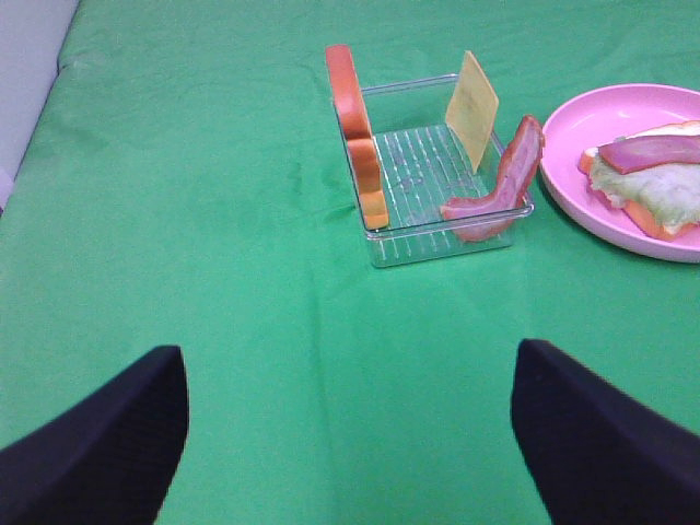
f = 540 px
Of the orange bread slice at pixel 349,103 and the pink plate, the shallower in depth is the orange bread slice.
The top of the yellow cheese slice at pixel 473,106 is 7.2 cm above the table.
